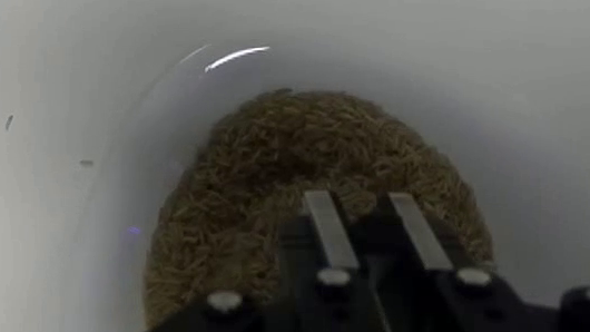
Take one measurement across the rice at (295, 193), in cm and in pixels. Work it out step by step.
Actual span ≈ 13.6 cm
Edge pixels: (158, 219), (453, 164)
Apparent span = sqrt((453 - 158)^2 + (219 - 164)^2) = 300 px
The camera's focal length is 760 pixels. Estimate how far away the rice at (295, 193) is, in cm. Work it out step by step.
Distance = focal length * actual span / apparent span = 760 * 13.6 / 300 = 34.5 cm
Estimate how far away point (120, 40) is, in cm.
40.4
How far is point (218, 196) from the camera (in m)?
0.350
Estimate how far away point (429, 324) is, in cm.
13.0
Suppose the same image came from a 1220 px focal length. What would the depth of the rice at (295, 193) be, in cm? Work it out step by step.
Distance = focal length * actual span / apparent span = 1220 * 13.6 / 300 = 55.3 cm
